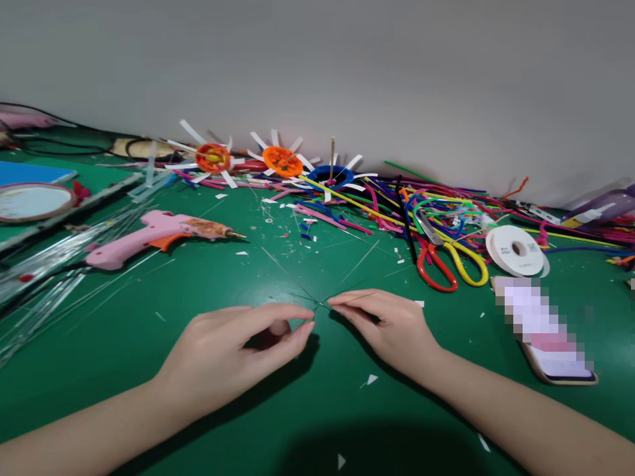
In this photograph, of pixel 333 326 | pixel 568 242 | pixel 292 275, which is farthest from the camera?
pixel 568 242

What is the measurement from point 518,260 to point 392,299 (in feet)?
0.94

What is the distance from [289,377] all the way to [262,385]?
23 millimetres

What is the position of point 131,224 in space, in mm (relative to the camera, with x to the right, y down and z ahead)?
(-247, -24, 339)

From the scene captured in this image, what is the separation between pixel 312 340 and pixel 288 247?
0.16m

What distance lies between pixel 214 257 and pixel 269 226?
0.09m

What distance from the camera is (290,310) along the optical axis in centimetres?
17.0

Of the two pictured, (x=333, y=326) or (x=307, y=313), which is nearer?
(x=307, y=313)

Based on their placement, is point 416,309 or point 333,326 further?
point 333,326

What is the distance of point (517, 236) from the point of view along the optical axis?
30.9cm

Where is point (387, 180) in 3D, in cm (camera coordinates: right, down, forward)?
(15.5, -16.6, 42.9)

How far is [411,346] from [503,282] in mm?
236

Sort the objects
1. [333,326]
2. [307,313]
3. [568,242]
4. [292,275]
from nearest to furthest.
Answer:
[307,313], [333,326], [292,275], [568,242]

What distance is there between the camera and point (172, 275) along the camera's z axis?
0.936 feet

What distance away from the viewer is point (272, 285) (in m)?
0.27

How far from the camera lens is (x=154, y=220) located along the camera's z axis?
31.2 centimetres

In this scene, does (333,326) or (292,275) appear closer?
(333,326)

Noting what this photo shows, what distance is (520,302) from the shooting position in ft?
0.89

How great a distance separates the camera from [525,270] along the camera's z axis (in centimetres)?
28.4

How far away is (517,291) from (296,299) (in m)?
0.34

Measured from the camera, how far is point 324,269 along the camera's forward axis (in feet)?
0.95

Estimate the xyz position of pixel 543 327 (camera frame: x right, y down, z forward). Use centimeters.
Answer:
(36.4, 19.4, 26.8)

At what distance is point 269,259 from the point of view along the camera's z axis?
11.84 inches
